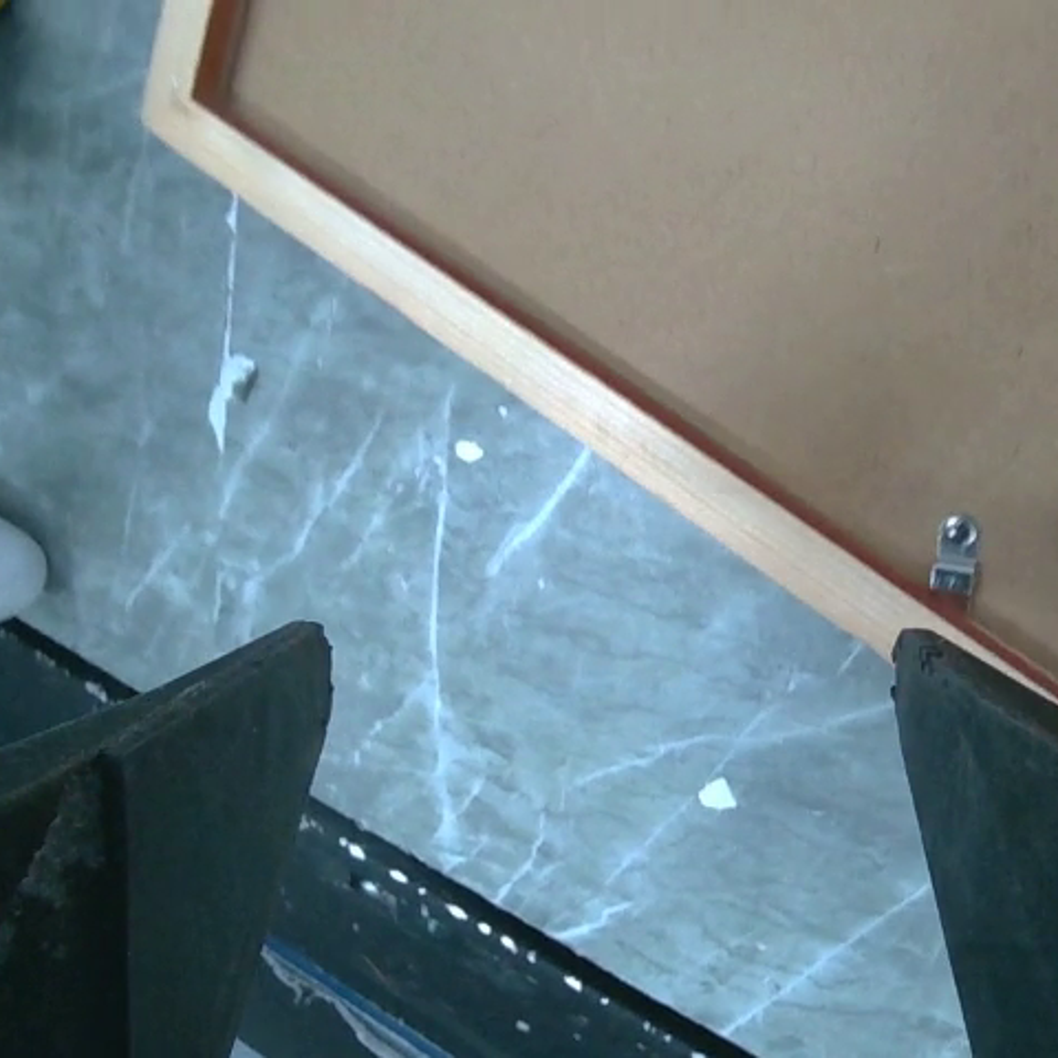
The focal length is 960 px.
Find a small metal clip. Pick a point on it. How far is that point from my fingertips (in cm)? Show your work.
Where the fingertips would meet: at (608, 645), depth ≈ 14.9 cm
Small metal clip: at (953, 552), depth ≈ 18.5 cm
Ahead = object depth - fingertip depth = 18.5 - 14.9 = 3.6 cm
Right of the fingertips ≈ 6.5 cm
Down from the fingertips ≈ -1.3 cm
Total distance = √(ahead² + right² + down²) = √(3.6² + 6.5² + (-1.3)²) = 7.5 cm
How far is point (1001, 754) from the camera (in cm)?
10.3
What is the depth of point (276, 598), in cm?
28.9
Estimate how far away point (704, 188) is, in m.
0.187
